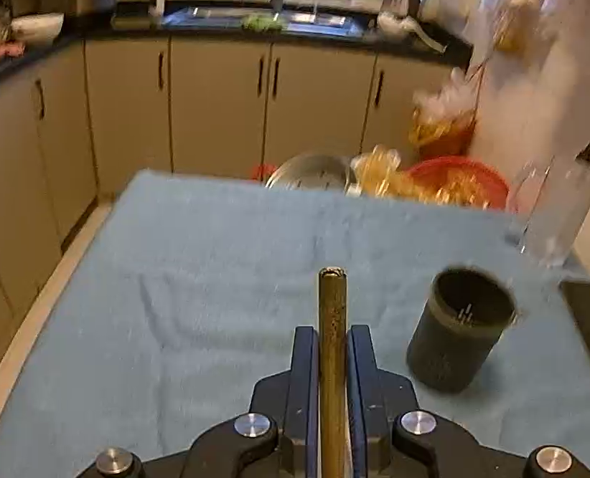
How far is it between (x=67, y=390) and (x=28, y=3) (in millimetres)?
1890

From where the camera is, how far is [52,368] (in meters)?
0.36

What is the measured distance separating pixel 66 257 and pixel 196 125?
72.3 centimetres

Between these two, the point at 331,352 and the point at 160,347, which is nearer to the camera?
the point at 331,352

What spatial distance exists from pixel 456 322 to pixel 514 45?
1000mm

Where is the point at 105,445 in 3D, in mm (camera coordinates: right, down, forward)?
(-160, 171, 314)

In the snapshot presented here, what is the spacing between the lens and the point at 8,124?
1056mm

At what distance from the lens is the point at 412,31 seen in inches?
56.08

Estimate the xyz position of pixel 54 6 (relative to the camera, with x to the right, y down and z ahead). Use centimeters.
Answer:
(-90.1, -84.2, 128.2)

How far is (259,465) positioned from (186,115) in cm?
163.8

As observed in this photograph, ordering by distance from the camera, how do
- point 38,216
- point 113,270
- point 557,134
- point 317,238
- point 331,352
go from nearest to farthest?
point 331,352, point 113,270, point 317,238, point 557,134, point 38,216

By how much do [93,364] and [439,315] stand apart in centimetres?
31.8

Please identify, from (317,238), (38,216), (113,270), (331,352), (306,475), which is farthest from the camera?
(38,216)

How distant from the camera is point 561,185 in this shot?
506 mm

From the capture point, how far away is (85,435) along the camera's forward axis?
317 millimetres

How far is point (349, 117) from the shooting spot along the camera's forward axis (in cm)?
155.6

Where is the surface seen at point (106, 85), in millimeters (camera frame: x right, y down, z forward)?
(-728, -578, 1506)

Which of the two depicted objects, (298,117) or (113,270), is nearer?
(113,270)

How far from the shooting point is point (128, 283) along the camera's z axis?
18.55 inches

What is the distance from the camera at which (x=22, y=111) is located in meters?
1.12

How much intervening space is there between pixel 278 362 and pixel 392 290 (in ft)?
0.57

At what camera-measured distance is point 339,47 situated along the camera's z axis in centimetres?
140.5

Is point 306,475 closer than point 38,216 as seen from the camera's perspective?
Yes
